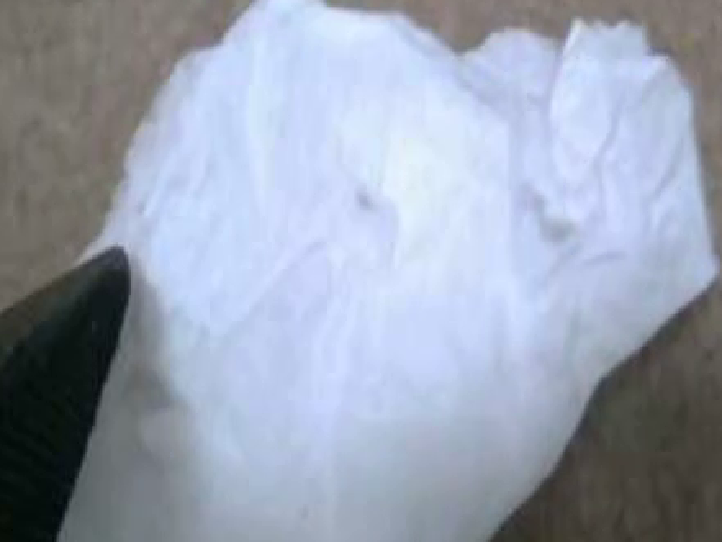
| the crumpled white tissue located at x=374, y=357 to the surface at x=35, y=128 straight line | 8 centimeters |
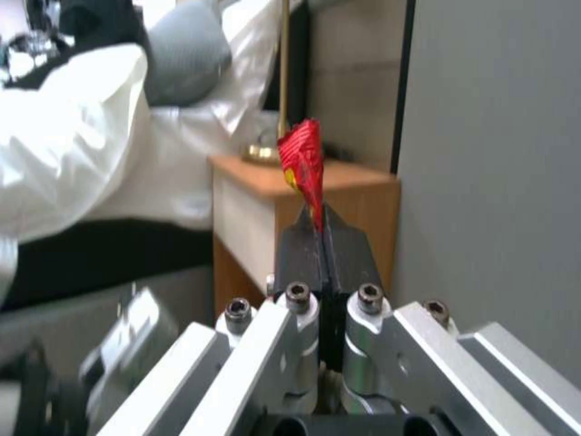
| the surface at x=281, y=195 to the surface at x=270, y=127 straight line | 44 centimeters |
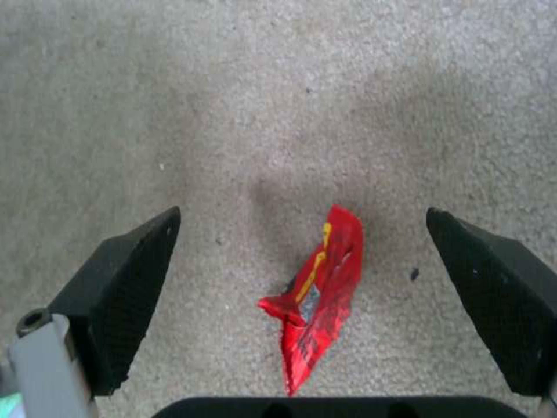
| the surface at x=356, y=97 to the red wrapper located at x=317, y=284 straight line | 9 centimeters |
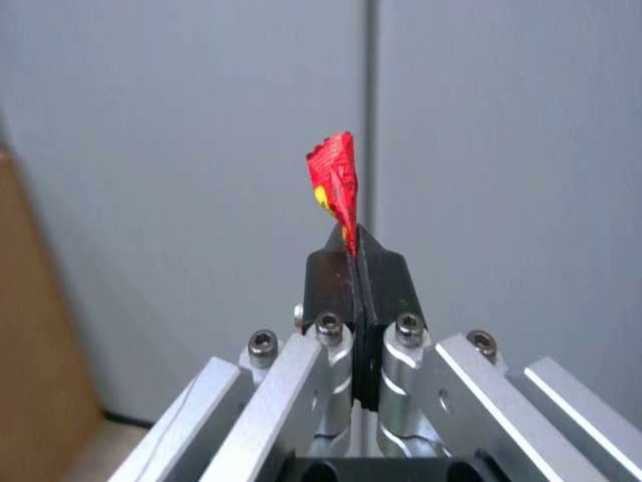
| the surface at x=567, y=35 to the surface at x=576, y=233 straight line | 15 centimeters |
